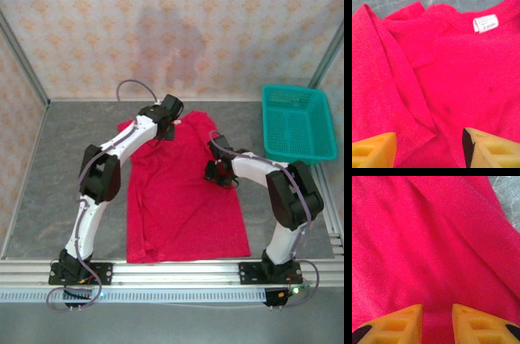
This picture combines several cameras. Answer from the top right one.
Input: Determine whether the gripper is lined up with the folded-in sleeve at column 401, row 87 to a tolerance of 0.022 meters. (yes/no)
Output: No.
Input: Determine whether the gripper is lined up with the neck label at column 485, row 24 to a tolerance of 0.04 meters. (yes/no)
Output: No.
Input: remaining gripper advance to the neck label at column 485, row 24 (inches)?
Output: 4.8 inches.
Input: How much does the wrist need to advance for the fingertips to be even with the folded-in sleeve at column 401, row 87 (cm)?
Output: 8.5 centimeters.
